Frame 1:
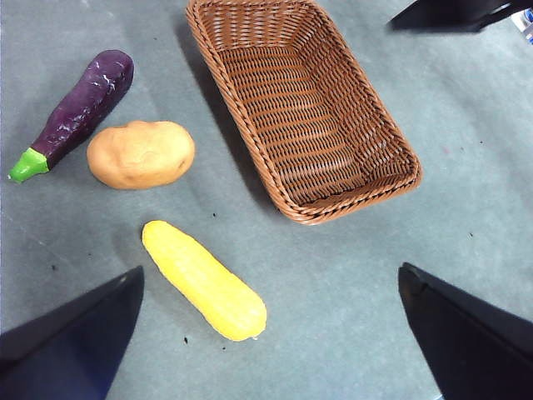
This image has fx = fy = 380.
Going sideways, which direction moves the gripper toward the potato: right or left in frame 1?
left
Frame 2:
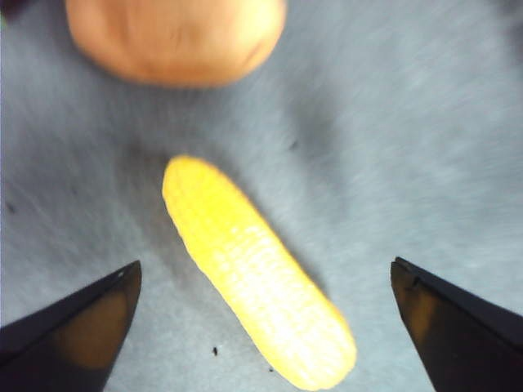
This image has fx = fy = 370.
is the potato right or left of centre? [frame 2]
left
